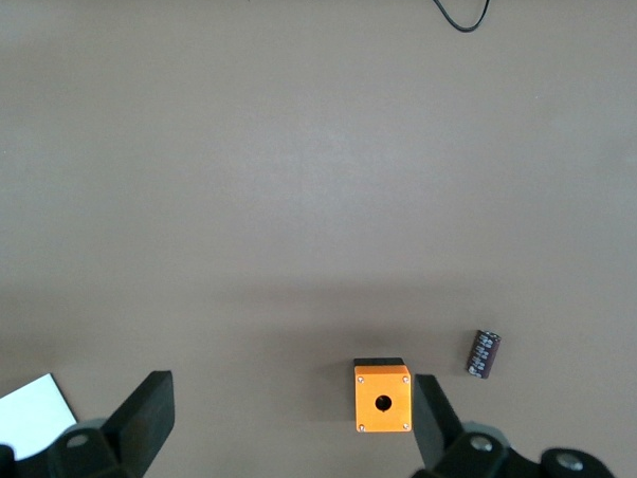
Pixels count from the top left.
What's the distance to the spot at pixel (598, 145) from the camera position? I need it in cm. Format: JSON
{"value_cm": 56.2}
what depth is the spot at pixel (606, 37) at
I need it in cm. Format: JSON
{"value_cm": 55.2}
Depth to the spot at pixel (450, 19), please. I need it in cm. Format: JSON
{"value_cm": 55.8}
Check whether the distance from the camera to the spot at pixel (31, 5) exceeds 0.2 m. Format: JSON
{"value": true}
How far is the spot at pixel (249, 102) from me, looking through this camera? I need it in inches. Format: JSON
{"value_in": 22.8}
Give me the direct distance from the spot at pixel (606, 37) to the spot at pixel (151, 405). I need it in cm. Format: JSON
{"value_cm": 70.1}
